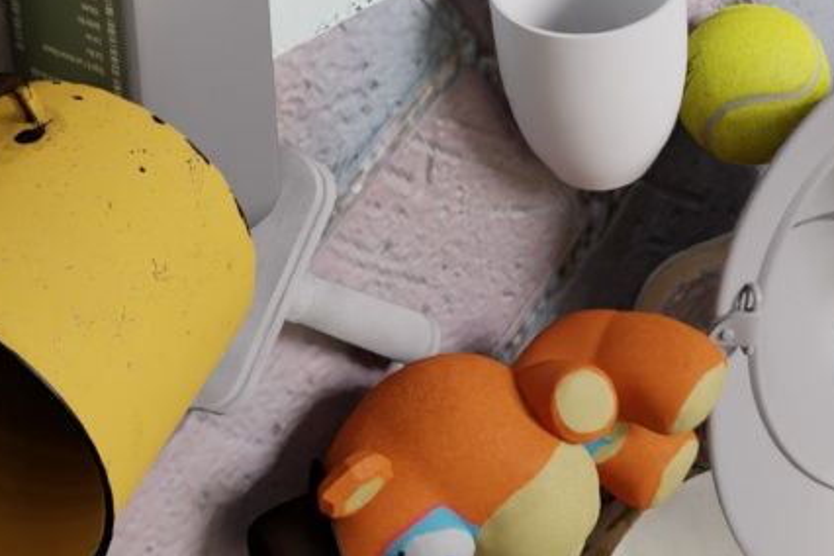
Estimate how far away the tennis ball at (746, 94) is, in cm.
74.5
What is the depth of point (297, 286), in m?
0.60
